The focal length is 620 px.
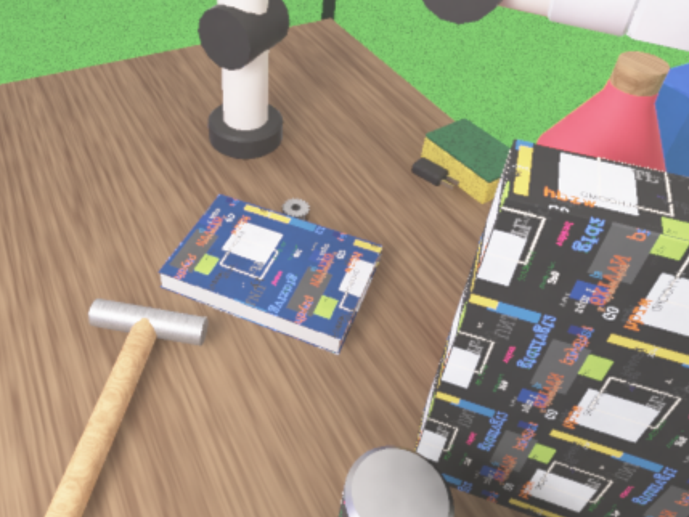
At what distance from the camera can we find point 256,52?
690 millimetres

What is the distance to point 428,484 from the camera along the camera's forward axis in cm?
40.6

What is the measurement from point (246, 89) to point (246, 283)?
0.260 metres

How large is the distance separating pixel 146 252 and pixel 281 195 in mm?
180

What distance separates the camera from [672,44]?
0.475 meters

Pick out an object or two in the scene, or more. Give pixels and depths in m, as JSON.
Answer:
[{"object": "sponge", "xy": [468, 156], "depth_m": 0.780}, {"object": "book", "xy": [273, 272], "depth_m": 0.639}, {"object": "box", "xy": [659, 347], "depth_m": 0.366}]

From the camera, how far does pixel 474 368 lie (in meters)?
0.424

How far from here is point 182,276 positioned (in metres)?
0.622

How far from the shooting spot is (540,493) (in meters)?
0.502

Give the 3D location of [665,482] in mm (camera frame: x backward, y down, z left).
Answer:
(-447, 141, -203)

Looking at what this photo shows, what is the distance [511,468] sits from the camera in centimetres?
49.0

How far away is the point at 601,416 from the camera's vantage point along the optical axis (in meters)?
0.420

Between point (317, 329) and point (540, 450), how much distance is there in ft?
0.712

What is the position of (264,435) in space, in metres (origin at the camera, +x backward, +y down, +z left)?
(-0.545, 0.148, 0.071)
